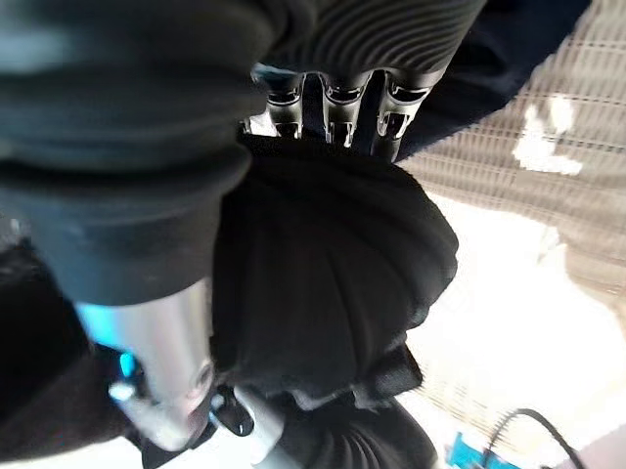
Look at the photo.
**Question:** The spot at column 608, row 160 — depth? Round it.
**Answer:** ~18 cm

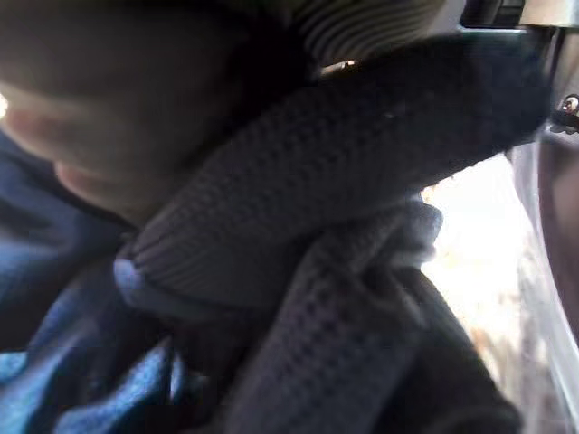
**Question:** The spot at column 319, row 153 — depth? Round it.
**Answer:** ~5 cm

